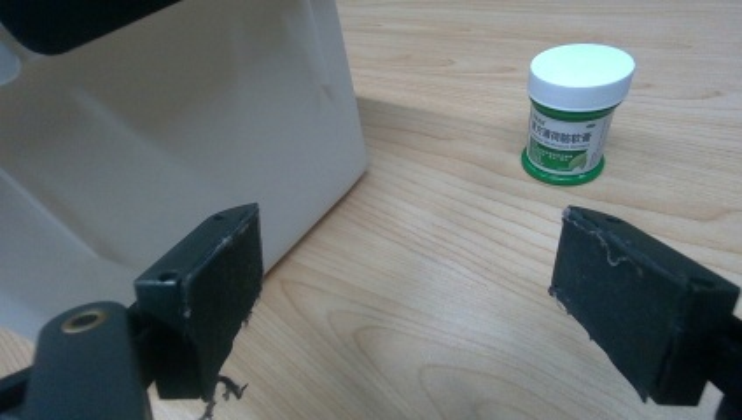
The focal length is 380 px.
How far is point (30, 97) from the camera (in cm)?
9.0
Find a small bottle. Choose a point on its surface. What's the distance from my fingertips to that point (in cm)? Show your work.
Where the fingertips would meet: at (400, 231), depth ≈ 11.2 cm
Small bottle: at (580, 72), depth ≈ 15.9 cm
Ahead = object depth - fingertip depth = 15.9 - 11.2 = 4.7 cm
Right of the fingertips ≈ 8.0 cm
Down from the fingertips ≈ -6.4 cm
Straight-line distance = √(ahead² + right² + down²) = √(4.7² + 8.0² + (-6.4)²) = 11.3 cm
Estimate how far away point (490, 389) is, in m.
0.129
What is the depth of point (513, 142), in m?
0.220
